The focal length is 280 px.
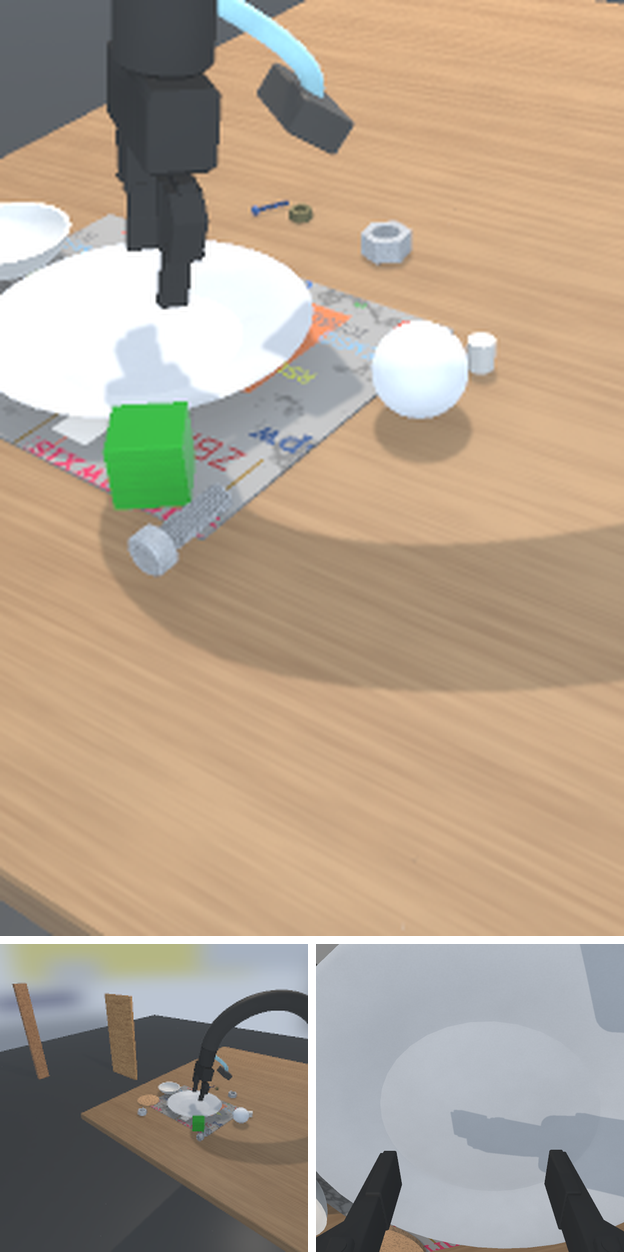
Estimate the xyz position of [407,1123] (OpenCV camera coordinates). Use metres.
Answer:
(-0.038, 0.015, 0.169)

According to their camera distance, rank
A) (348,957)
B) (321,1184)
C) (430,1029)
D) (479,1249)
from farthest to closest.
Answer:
(479,1249) → (321,1184) → (430,1029) → (348,957)

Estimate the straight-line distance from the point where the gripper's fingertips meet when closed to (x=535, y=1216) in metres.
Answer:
0.11

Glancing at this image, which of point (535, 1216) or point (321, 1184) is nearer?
point (535, 1216)

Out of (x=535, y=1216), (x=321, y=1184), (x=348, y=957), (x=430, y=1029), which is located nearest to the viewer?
(x=348, y=957)

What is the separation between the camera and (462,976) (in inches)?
4.30

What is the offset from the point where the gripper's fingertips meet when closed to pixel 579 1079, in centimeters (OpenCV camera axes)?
(5.4, -4.0, 1.9)

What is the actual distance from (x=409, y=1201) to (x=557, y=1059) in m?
0.14

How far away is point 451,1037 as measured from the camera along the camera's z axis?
134mm

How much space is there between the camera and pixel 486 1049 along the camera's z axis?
136 millimetres

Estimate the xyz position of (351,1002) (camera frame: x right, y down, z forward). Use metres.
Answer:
(-0.049, -0.039, 0.115)

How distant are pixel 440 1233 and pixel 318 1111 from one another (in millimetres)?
127

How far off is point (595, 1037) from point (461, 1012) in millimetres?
60

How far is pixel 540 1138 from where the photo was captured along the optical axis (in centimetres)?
16.7

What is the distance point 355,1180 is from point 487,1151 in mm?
90

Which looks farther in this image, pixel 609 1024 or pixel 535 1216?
pixel 535 1216

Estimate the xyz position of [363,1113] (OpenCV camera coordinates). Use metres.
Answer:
(-0.062, 0.009, 0.163)

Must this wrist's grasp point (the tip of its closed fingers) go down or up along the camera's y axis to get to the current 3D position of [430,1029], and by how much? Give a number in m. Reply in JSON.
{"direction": "up", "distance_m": 0.063}

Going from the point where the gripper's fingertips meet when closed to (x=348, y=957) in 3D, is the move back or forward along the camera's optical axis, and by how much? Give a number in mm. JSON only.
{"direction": "back", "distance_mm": 21}

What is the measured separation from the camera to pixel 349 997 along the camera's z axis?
11.3cm

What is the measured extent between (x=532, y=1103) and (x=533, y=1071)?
0.79 inches

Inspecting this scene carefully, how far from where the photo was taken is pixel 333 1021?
12.1 centimetres

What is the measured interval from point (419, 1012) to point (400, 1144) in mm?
91

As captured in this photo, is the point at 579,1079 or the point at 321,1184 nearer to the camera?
the point at 579,1079

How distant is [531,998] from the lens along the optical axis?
0.12m

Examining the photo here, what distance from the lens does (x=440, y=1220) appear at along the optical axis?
0.21 m

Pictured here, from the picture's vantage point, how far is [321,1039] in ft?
0.41
